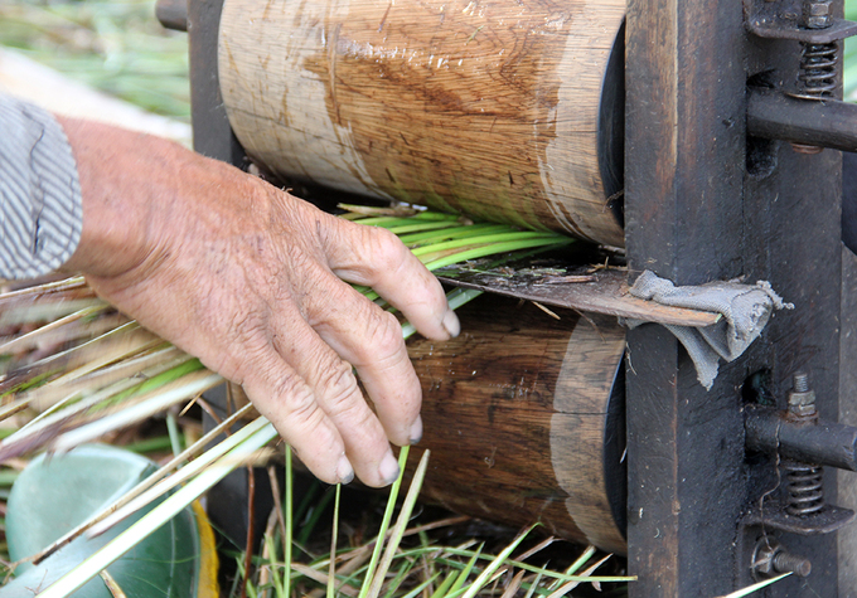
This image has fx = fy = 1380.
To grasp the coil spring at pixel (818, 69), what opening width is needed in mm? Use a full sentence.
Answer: The estimated width of the coil spring at pixel (818, 69) is 16 mm.
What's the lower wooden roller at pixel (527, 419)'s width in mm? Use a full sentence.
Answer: The physical width of the lower wooden roller at pixel (527, 419) comes out to 122 mm.
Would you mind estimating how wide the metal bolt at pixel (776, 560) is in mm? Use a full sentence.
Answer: The estimated width of the metal bolt at pixel (776, 560) is 18 mm.
